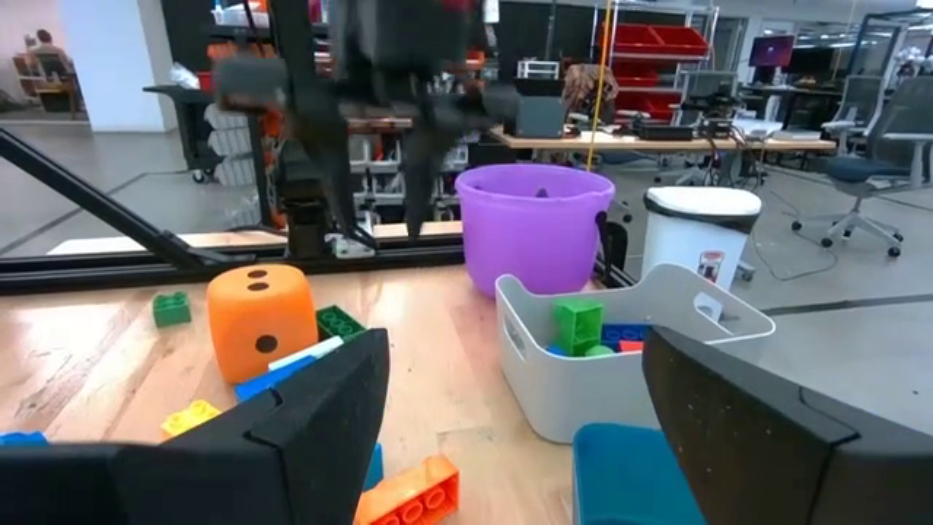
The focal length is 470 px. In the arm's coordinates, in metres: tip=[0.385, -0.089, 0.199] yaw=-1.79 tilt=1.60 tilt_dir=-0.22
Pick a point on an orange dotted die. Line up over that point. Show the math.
Orange dotted die: at (260, 301)
Going straight down, the gripper lands: below the picture
Error right in the picture ≈ -0.175 m
Error up in the picture ≈ 0.249 m
Picture right, in the arm's axes = (cos(yaw), sin(yaw)) = (cos(-1.79), sin(-1.79)) = (-0.217, -0.976)
Picture up, in the arm's axes = (-sin(yaw), cos(yaw)) = (0.976, -0.217)
Move = error right × picture right + error up × picture up = -0.175 × (-0.217, -0.976) + 0.249 × (0.976, -0.217) = (0.281, 0.117) m
New position = tip + move = (0.385, -0.089) + (0.281, 0.117) = (0.666, 0.028) m
Distance to move = √(0.281² + 0.117²) = 0.304 m
Lined up before the move (within 0.02 m)? 0.304 ≥ 0.02, so no
